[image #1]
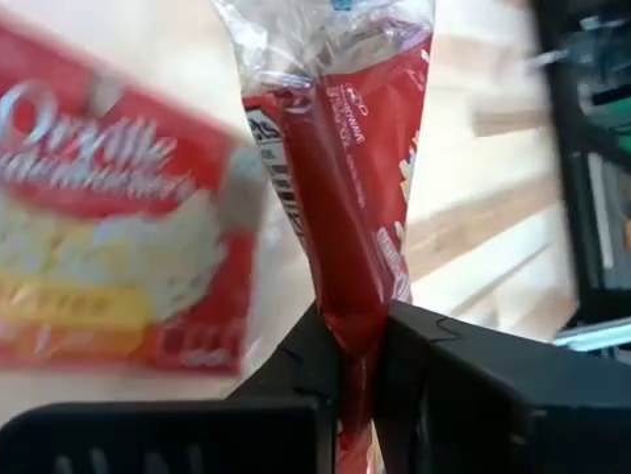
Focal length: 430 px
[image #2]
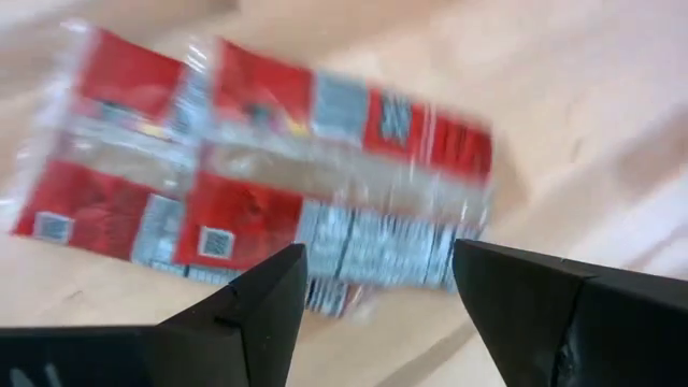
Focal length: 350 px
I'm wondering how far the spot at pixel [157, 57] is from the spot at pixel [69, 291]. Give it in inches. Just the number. 4.9
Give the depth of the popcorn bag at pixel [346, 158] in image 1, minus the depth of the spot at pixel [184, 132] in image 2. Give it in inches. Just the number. -4.0
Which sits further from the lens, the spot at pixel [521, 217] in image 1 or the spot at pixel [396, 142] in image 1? spot at pixel [521, 217] in image 1
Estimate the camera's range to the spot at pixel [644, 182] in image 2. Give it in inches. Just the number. 10.9
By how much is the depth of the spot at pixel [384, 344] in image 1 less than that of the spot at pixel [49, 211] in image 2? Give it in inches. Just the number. 3.5
